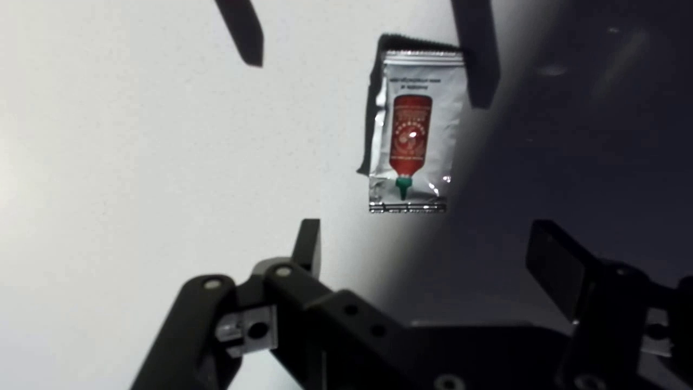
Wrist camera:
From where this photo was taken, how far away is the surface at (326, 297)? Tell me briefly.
Somewhere near 99 millimeters.
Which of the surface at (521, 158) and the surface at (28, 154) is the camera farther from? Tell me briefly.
The surface at (28, 154), it's more distant.
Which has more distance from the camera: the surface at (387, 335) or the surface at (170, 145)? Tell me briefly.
Looks like the surface at (170, 145).
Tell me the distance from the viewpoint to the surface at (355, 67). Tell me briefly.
Roughly 168 millimeters from the viewpoint.
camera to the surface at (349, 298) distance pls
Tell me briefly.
It's about 97 millimeters away.
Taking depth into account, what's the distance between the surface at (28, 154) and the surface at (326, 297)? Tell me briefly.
Approximately 203 millimeters.
